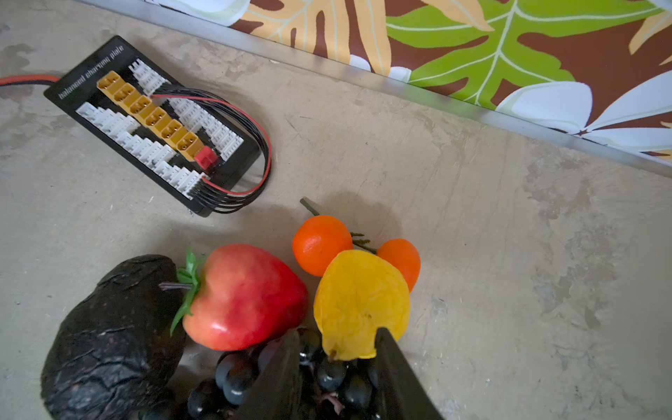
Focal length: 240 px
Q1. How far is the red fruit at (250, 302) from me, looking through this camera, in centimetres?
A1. ~13.5 centimetres

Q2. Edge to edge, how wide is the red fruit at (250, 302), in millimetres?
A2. ~67 millimetres

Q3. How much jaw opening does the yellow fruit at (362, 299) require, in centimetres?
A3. ~5.3 centimetres

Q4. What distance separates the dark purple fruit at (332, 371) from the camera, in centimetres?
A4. ~13.2 centimetres

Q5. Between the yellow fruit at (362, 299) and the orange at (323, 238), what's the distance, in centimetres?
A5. ~4.9 centimetres

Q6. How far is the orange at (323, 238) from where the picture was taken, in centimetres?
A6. ~16.0 centimetres

